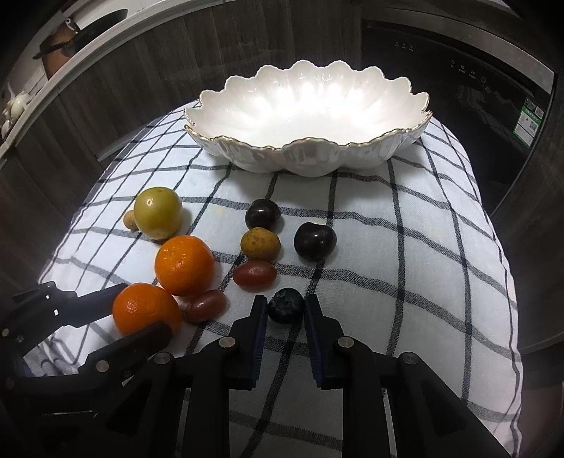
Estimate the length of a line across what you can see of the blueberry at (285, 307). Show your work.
Physical size: about 2.3 cm
Edges: (278, 322), (294, 289)
Size in pixels = sqrt((294 - 278)^2 + (322 - 289)^2) = 37 px
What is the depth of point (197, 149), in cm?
26.6
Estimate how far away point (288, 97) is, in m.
0.293
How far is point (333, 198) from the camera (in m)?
0.186
